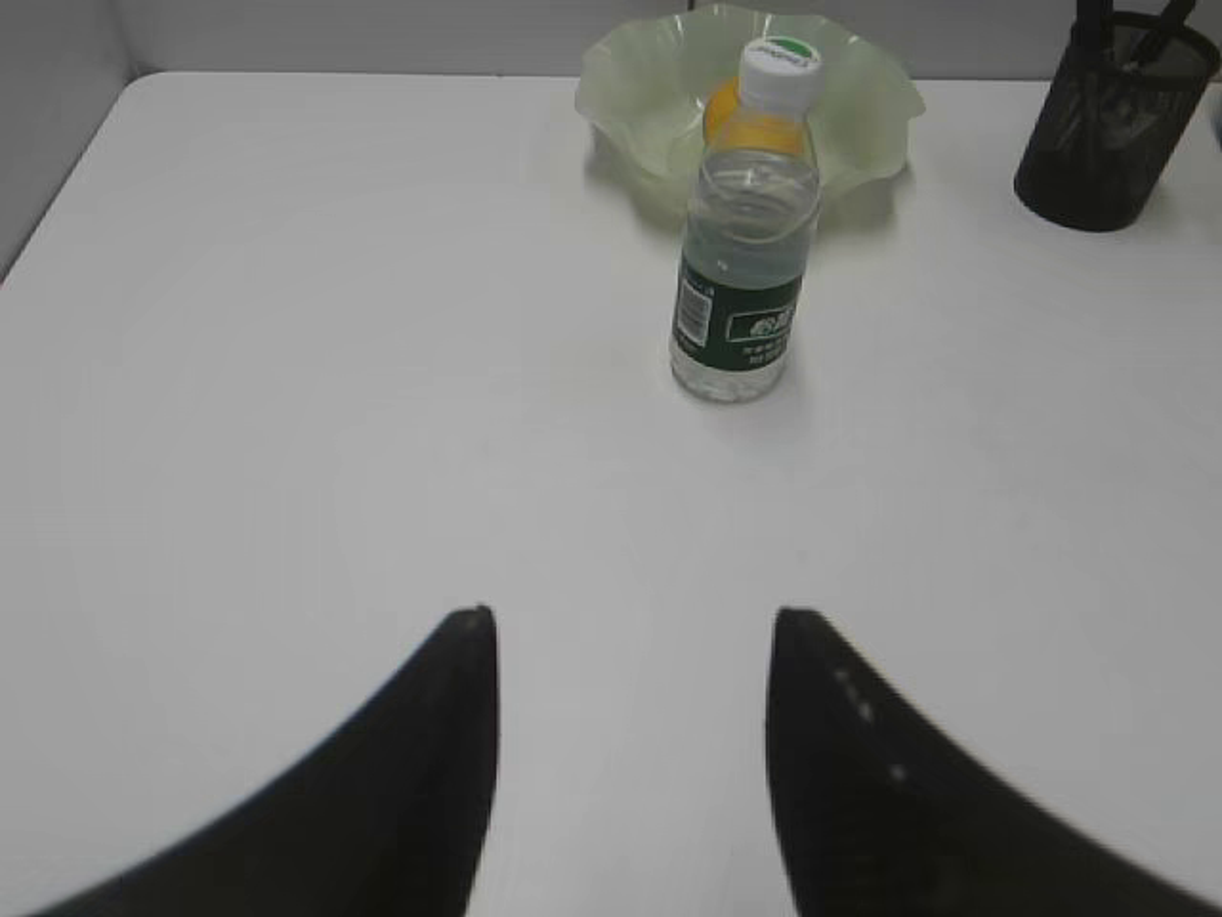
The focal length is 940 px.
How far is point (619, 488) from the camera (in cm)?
43.6
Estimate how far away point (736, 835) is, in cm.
33.4
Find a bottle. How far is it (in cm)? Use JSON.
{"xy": [753, 209], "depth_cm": 39.3}
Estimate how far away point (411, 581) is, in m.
0.399
